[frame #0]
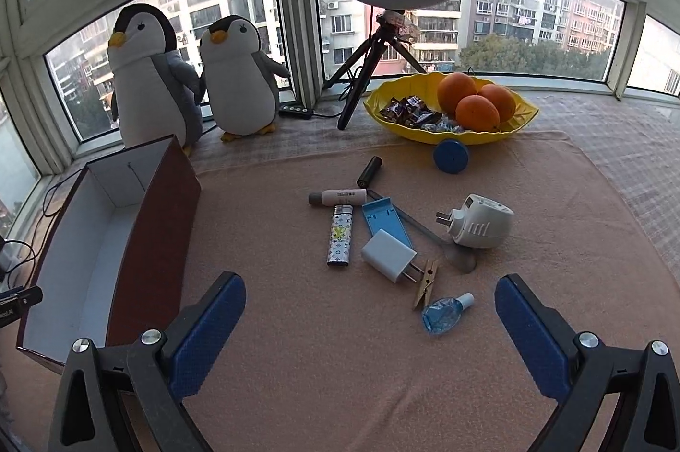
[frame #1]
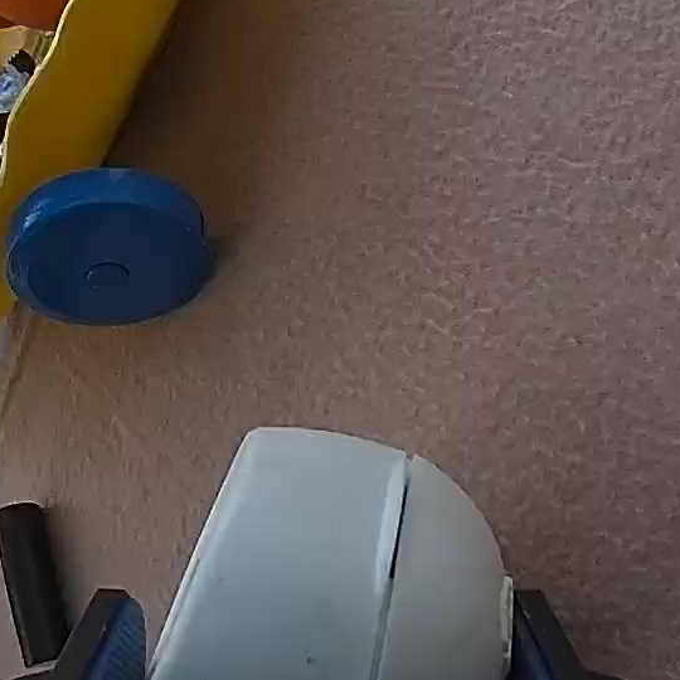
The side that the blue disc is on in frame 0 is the right.
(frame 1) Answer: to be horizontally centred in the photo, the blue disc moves right.
